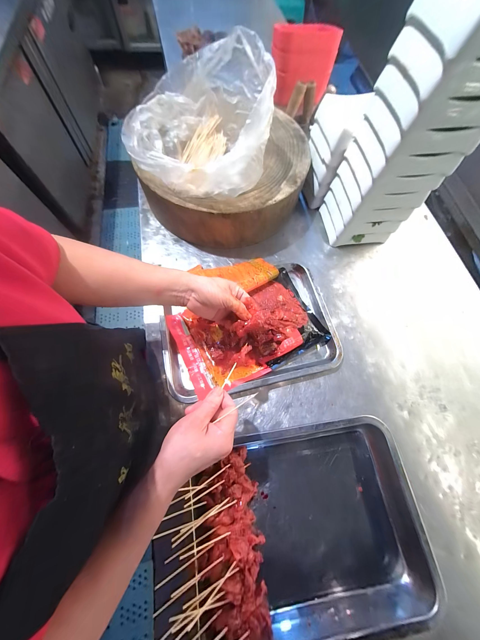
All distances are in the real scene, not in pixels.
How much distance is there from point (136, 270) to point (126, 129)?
1.176 feet

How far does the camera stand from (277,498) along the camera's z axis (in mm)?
363

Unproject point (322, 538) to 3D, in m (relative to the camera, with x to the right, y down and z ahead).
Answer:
(0.132, 0.352, 0.345)

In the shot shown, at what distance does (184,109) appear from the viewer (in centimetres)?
47.6

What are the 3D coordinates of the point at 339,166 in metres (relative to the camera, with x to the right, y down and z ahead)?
(0.222, -0.343, 0.480)

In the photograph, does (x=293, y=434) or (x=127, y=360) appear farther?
(x=293, y=434)

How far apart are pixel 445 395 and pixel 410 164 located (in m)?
0.432

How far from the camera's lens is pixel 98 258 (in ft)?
0.966

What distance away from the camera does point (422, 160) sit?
36.5 cm

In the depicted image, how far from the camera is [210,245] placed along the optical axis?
518 millimetres

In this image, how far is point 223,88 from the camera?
45.4 centimetres

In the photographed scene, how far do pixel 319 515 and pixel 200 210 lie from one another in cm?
58.6

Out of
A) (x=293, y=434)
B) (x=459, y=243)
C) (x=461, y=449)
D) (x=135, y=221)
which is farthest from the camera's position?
(x=135, y=221)

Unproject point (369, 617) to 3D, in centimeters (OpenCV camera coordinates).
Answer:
(17.6, 40.4, 29.2)

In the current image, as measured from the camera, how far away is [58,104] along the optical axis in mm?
1034

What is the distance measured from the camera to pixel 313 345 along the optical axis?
1.471 ft

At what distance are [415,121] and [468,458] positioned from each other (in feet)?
1.861

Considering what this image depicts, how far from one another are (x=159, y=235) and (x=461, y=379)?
737mm

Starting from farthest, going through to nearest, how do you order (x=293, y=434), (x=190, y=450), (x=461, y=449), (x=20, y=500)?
(x=461, y=449) → (x=293, y=434) → (x=190, y=450) → (x=20, y=500)

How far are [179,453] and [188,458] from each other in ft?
0.037

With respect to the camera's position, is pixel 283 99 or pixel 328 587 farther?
pixel 283 99

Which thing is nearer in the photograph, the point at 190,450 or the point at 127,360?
the point at 190,450

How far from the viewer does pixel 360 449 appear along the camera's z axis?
0.388 m
